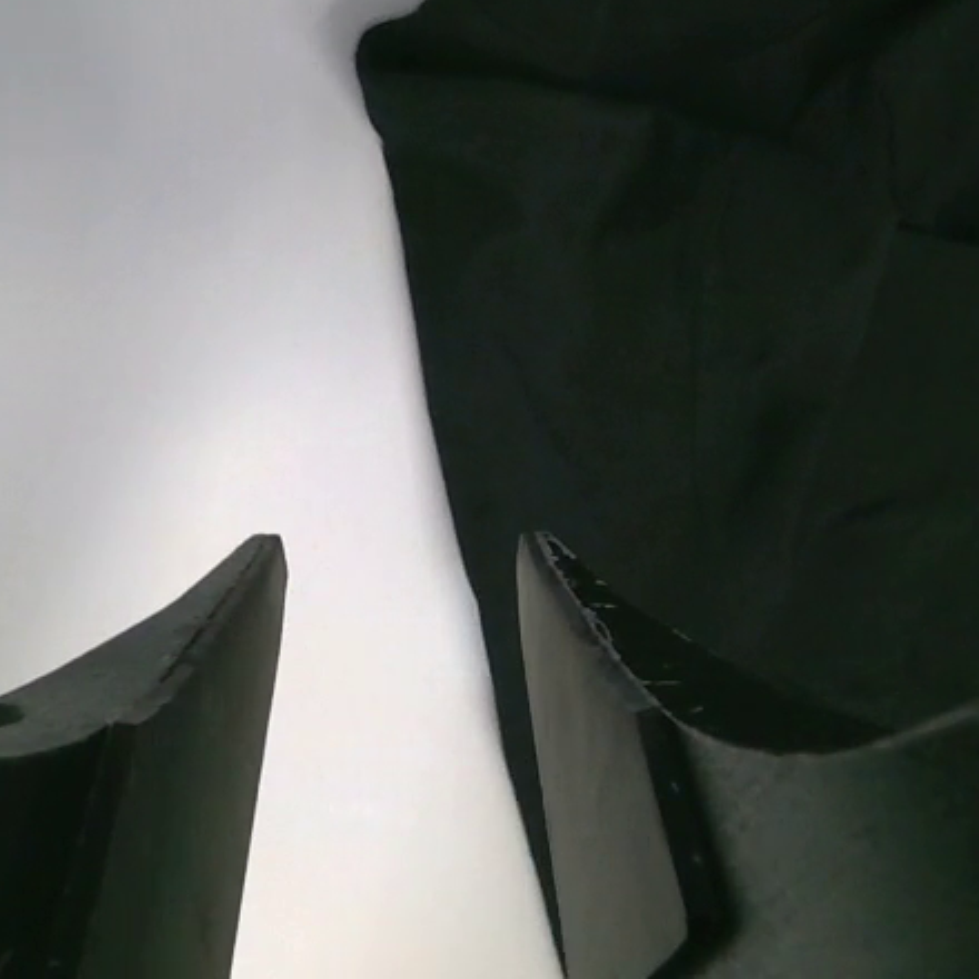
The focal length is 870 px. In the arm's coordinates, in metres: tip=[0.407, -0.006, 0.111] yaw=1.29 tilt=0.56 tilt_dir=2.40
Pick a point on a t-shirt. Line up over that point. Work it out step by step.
T-shirt: at (735, 312)
Spot straight below the gripper: (300, 380)
Offset right in the image ≈ 0.124 m
Offset up in the image ≈ 0.014 m
Image right, in the arm's axes = (cos(yaw), sin(yaw)) = (cos(1.29), sin(1.29)) = (0.277, 0.961)
Image up, in the arm's axes = (-sin(yaw), cos(yaw)) = (-0.961, 0.277)
Move = offset right × image right + offset up × image up = 0.124 × (0.277, 0.961) + 0.014 × (-0.961, 0.277) = (0.021, 0.123) m
New position = tip + move = (0.407, -0.006) + (0.021, 0.123) = (0.428, 0.117) m
Length of the move = √(0.021² + 0.123²) = 0.125 m
Lined up to begin with (within 0.02 m)? 0.125 ≥ 0.02, so no
